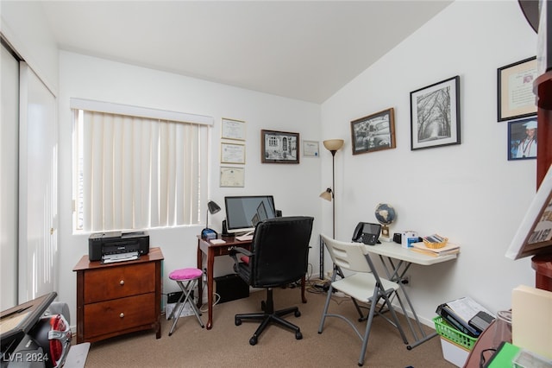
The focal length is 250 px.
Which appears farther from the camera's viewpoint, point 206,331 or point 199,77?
point 199,77

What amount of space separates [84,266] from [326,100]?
11.1ft

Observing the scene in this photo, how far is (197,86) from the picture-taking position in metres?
2.85

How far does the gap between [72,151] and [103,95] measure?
606 millimetres

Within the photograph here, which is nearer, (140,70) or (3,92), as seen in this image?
(3,92)

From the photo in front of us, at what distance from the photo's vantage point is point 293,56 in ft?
8.68

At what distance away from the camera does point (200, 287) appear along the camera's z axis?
274 centimetres

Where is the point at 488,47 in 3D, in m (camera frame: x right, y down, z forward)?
(1.67, -1.07, 1.93)

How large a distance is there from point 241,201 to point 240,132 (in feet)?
2.89

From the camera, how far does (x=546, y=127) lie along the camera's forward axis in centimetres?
71

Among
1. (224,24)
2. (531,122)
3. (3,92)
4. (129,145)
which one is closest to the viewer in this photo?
(3,92)

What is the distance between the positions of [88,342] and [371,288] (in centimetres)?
232

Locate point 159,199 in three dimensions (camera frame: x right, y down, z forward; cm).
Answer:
(-126, 16, 265)

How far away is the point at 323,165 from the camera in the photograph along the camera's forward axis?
3.72 meters

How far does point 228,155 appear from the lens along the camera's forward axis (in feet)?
9.96

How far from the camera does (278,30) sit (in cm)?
226

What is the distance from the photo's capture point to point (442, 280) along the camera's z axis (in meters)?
2.25

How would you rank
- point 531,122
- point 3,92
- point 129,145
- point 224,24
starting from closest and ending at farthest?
point 3,92 < point 531,122 < point 224,24 < point 129,145

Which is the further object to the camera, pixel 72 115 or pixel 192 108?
pixel 192 108

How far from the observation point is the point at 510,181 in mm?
1821

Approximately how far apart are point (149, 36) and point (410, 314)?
3.62 m

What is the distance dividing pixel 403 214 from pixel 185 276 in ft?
7.47

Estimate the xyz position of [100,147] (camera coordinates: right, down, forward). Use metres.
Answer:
(-1.71, -0.36, 2.39)
